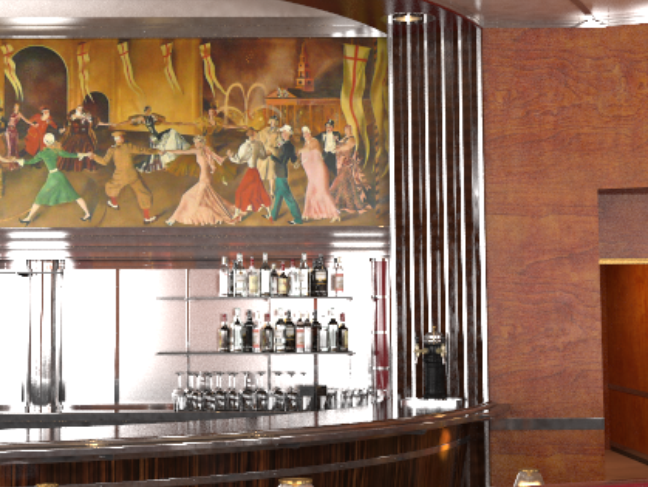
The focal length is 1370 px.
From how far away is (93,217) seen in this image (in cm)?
944

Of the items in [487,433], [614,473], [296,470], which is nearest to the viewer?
[296,470]

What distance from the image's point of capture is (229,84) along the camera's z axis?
952 centimetres

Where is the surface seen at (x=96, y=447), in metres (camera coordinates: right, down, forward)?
(-1.07, 0.96, 6.46)

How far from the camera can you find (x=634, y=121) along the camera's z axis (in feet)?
30.3

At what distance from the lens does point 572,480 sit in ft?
30.2

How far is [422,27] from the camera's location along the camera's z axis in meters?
9.20

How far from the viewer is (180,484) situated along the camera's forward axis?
6929 millimetres

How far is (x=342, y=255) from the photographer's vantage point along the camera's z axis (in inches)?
373

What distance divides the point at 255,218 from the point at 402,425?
2.41 m

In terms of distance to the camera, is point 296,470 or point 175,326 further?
point 175,326

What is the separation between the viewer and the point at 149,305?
9639 mm

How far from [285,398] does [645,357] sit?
6.43m

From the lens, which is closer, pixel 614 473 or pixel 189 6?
pixel 189 6

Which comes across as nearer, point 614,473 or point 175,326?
point 175,326

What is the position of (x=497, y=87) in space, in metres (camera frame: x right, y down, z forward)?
(1.17, -1.06, 9.32)

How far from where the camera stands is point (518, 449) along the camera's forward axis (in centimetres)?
921

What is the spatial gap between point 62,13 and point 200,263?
2.00 meters

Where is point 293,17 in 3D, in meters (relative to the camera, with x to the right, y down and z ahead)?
(-0.22, -1.57, 9.49)

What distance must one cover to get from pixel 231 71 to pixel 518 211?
7.23ft

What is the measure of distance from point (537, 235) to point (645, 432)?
6.08 metres

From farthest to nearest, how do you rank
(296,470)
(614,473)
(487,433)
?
1. (614,473)
2. (487,433)
3. (296,470)

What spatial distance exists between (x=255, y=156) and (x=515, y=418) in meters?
2.49
